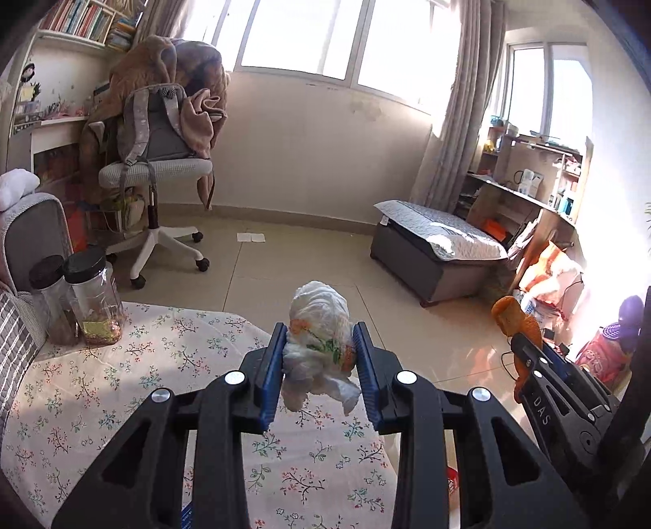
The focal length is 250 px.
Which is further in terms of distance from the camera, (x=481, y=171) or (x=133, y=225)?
(x=481, y=171)

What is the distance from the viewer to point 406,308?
3.666 ft

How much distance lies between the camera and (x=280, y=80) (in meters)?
1.28

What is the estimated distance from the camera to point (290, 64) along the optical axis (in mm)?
1248

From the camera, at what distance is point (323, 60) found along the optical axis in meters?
1.26

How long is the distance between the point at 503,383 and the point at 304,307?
106.8 centimetres

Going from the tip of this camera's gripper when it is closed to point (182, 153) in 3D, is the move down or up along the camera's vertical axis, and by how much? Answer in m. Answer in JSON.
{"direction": "up", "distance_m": 0.495}

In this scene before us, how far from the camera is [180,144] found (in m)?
0.80

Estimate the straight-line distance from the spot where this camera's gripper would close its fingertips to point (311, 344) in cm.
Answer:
3.0

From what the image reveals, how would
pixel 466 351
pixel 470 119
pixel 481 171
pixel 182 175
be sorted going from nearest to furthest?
pixel 182 175 → pixel 466 351 → pixel 470 119 → pixel 481 171

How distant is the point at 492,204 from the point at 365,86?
4.082ft

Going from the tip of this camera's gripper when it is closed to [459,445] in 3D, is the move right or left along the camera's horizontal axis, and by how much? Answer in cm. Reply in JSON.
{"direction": "right", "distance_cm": 4.5}

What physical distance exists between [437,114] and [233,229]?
61.21 inches

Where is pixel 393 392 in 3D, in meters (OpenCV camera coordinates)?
(0.024, 0.040, 0.073)

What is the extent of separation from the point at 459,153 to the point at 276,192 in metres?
1.32

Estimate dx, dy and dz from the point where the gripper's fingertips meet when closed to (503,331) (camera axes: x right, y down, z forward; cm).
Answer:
(16.2, 1.9, 4.3)

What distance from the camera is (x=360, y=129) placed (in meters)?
1.52

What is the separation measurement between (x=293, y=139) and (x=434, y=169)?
95.4cm

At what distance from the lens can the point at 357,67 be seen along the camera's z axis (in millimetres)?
1283

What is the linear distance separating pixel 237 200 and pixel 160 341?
1448mm

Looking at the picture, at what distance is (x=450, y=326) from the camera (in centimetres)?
104.1

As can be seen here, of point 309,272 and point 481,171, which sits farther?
point 481,171

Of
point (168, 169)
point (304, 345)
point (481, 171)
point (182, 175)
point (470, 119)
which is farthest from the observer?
point (481, 171)

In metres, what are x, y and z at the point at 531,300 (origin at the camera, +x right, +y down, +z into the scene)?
(1.096, 0.161, 0.959)

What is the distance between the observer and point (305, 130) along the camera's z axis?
1.49m

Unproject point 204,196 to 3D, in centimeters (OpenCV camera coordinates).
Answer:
(-58.7, -37.1, 114.0)

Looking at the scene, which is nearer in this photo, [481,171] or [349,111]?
[349,111]
